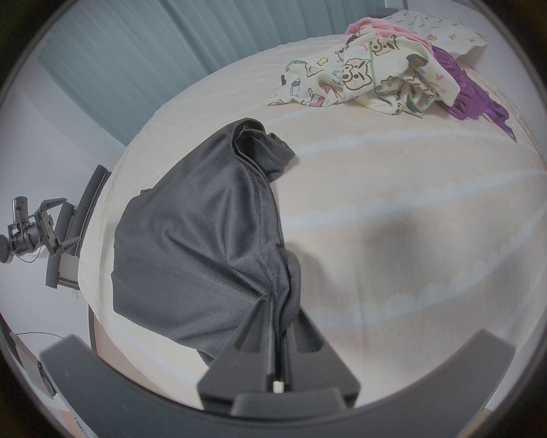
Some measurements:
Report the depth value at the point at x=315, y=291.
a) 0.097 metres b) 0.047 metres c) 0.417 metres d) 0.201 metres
a) 0.097 metres
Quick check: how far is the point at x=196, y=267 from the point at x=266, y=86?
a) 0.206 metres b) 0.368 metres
b) 0.368 metres
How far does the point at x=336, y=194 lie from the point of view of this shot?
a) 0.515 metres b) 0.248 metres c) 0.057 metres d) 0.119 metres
d) 0.119 metres
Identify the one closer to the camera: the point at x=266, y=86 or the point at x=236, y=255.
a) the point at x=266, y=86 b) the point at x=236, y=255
b) the point at x=236, y=255
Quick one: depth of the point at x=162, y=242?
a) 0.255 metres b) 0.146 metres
b) 0.146 metres
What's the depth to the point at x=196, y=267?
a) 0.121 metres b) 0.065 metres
a) 0.121 metres
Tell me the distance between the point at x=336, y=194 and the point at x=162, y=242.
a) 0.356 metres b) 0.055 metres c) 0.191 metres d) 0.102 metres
c) 0.191 metres
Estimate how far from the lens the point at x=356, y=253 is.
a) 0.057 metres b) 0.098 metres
b) 0.098 metres
